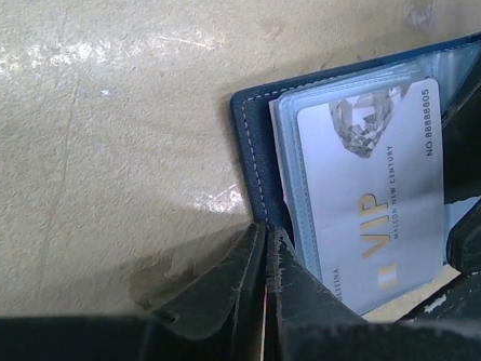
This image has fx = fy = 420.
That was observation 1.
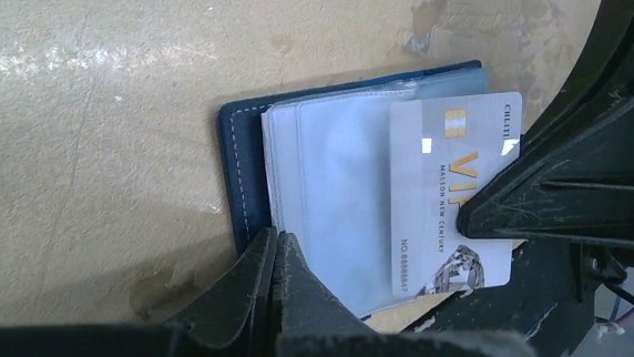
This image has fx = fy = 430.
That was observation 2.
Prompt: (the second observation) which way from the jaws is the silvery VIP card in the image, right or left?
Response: right

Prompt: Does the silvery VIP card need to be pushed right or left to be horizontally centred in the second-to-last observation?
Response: left

